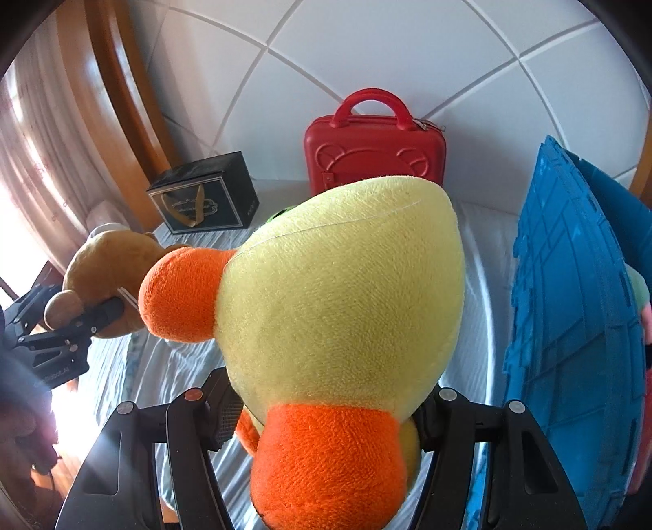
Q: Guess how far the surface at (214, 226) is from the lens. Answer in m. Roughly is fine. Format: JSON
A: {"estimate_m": 0.62}
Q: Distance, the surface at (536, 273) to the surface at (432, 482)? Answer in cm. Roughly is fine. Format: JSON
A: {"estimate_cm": 34}
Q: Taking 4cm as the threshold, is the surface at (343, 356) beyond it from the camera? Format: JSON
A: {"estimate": true}
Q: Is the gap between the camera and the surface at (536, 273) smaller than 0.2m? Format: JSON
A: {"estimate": false}
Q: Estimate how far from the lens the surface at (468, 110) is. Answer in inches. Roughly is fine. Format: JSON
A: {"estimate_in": 17}
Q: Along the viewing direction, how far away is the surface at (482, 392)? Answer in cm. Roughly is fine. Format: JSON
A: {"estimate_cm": 33}
